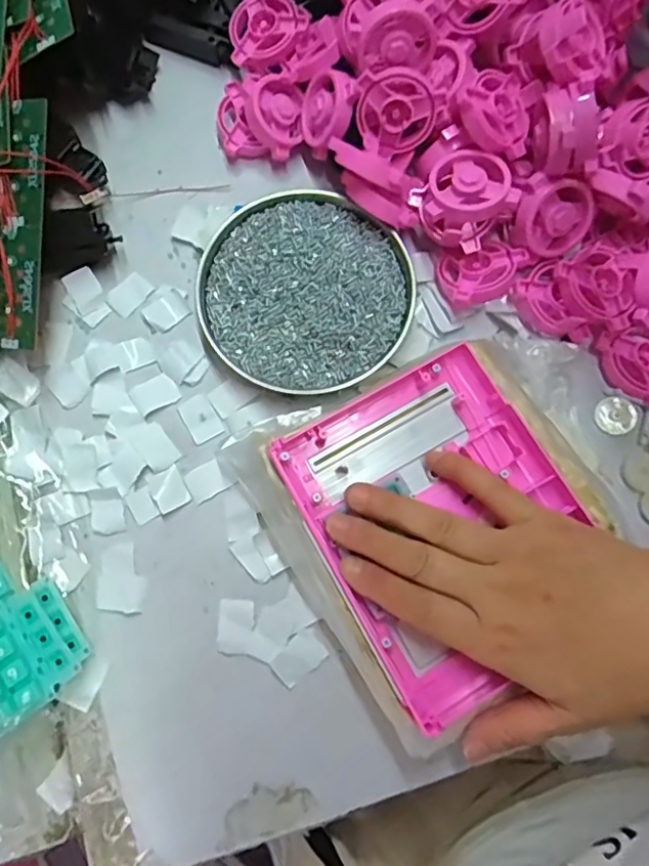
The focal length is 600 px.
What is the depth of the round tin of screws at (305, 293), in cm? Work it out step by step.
Edges: (194, 295), (415, 295)
Actual size: about 14.4 cm
Size in the image = 415 - 194 = 221 px
Depth = focal length * actual size / size in the image = 600 * 14.4 / 221 = 39.1 cm
